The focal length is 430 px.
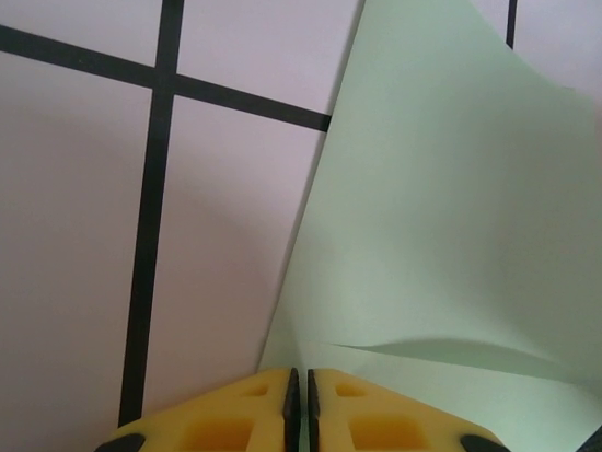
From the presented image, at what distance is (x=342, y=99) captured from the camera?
0.326ft

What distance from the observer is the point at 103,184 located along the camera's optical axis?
74 mm

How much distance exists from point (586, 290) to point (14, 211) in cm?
17.6

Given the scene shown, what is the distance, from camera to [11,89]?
67 mm

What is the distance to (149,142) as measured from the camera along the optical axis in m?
0.08

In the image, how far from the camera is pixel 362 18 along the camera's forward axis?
4.02 inches

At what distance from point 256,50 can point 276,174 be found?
0.03 meters

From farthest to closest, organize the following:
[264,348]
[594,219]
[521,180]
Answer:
[594,219]
[521,180]
[264,348]

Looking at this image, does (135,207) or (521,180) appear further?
(521,180)

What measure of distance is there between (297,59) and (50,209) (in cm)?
5.7

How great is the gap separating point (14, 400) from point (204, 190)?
0.154ft

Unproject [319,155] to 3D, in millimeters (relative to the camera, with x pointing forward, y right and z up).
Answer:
(97, 4, 16)

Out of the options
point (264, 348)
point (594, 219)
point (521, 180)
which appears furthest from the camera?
point (594, 219)

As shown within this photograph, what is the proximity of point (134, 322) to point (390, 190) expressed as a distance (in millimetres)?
65

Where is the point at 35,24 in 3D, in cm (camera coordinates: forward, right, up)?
(6.8, -4.2, 3.2)

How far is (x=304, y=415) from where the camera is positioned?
0.303 ft

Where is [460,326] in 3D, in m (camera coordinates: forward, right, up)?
(0.121, 0.045, -0.028)

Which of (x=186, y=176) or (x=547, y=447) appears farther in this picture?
(x=547, y=447)

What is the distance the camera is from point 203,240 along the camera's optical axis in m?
0.08

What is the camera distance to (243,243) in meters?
0.09

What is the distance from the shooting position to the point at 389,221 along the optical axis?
0.11m

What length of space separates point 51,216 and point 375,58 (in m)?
0.08

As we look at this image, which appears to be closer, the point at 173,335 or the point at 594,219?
the point at 173,335
